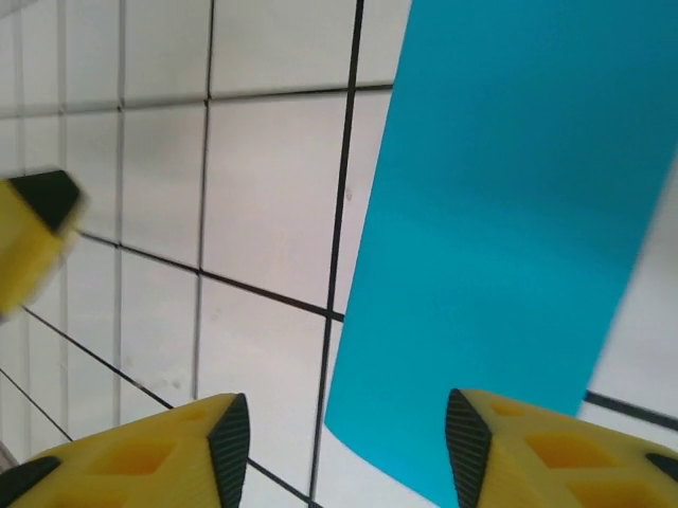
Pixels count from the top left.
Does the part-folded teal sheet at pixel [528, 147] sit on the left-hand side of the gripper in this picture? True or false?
false
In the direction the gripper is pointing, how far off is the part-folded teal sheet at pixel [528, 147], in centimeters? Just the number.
7
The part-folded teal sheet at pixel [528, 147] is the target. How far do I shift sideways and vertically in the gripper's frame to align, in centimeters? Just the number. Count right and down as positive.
(6, -4)
